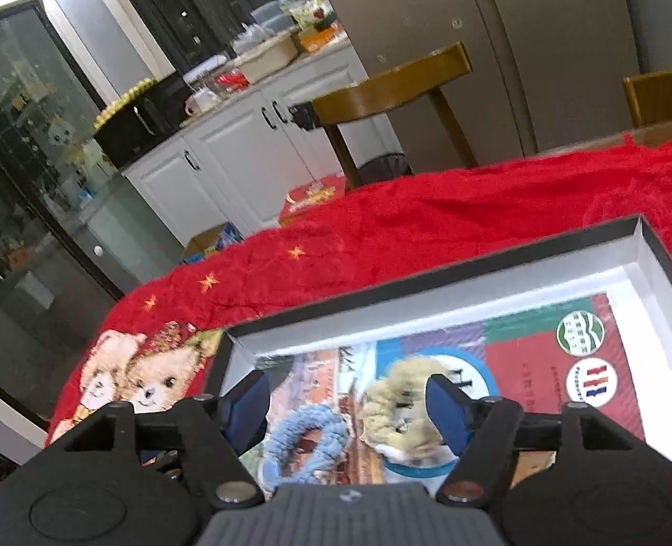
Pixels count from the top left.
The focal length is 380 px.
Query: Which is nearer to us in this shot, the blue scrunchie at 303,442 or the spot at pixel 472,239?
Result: The blue scrunchie at 303,442.
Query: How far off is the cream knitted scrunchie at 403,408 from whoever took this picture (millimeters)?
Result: 216 mm, roughly.
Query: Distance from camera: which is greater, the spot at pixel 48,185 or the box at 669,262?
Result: That's the spot at pixel 48,185.
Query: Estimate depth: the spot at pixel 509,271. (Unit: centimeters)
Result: It's roughly 23.4 cm from the lens.
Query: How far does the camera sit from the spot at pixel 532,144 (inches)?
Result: 45.9 in, roughly.
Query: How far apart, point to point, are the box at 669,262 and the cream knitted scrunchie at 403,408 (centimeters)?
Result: Roughly 18.2 cm.
